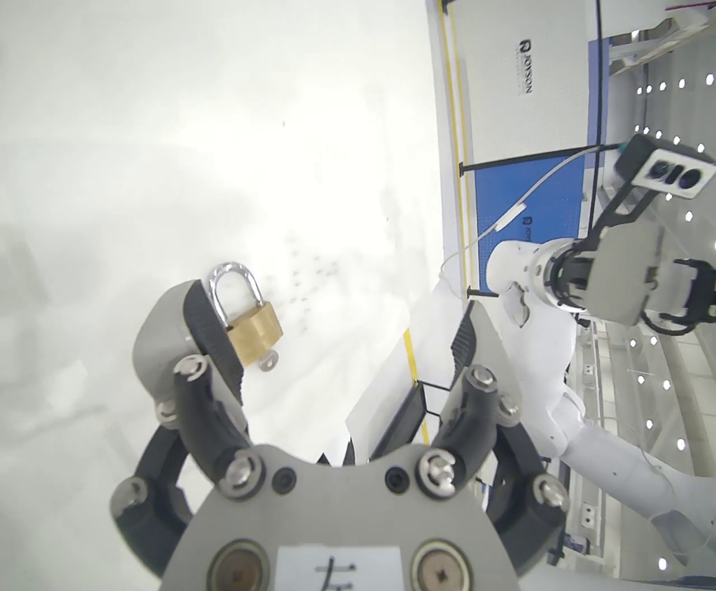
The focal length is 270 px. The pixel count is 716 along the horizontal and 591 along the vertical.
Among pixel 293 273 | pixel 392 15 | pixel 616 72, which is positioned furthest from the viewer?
pixel 616 72

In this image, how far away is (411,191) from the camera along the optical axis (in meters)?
0.42

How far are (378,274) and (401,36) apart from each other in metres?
0.33

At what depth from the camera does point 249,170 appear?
7.65 inches

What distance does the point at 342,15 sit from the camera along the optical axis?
0.25 m

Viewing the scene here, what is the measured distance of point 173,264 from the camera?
16.1 centimetres

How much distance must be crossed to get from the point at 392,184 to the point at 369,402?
155.2 cm

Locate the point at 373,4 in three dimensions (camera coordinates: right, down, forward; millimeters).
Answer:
(30, -337, 287)

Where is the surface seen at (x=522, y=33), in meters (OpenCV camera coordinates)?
(1.279, -1.917, 1.768)

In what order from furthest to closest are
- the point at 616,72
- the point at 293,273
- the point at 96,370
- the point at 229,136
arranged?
the point at 616,72
the point at 293,273
the point at 229,136
the point at 96,370

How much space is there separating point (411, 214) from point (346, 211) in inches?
6.97

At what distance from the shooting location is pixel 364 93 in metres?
0.29

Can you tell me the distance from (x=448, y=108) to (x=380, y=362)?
255.2 cm

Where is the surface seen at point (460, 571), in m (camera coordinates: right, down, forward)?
(0.021, 0.052, 0.046)

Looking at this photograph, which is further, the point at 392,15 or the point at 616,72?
the point at 616,72

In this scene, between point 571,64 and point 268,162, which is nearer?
point 268,162

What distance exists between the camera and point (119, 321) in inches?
5.60

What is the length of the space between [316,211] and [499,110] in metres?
2.67

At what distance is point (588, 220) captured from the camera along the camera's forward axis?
2190 millimetres

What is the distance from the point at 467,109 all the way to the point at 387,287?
8.623 ft

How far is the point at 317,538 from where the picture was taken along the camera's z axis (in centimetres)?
5.0

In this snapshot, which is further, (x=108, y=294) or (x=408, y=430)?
(x=408, y=430)

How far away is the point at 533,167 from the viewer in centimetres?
219.4
